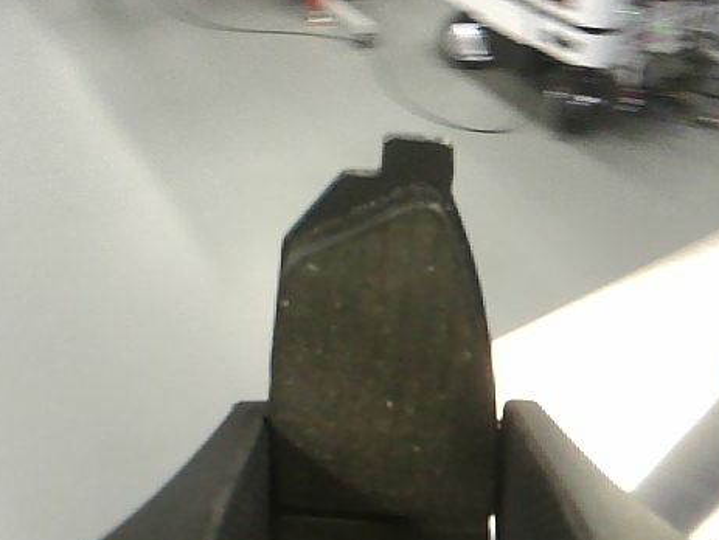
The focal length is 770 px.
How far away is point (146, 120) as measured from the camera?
7.673 feet

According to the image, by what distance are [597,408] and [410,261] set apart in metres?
0.359

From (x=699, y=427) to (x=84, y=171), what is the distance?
1987 mm

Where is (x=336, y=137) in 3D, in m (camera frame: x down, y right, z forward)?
(-0.384, -0.067, 2.207)

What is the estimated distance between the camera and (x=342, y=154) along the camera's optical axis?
84.04 inches

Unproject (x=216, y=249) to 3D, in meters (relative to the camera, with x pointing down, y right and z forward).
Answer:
(-0.050, -0.342, 1.846)

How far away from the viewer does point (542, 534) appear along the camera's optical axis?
95mm

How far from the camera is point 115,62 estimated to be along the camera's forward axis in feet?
8.666

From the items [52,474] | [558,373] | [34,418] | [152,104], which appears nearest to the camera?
[558,373]

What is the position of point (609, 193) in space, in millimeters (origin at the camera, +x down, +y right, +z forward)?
(-197, 641, 1942)

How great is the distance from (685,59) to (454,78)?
69.1cm

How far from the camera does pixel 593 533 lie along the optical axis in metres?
0.079

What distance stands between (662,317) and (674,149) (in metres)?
1.767

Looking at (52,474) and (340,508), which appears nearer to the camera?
(340,508)

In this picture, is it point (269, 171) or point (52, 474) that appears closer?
point (52, 474)

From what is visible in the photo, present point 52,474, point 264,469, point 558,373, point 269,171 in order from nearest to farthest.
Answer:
1. point 264,469
2. point 558,373
3. point 52,474
4. point 269,171

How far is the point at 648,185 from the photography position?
6.415 feet

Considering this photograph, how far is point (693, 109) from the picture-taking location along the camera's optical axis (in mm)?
2224

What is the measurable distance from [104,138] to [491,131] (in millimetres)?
1127

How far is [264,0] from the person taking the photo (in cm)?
299.7

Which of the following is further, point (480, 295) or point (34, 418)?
point (34, 418)

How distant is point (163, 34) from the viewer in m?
2.798

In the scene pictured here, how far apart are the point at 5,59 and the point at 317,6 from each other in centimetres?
110.7
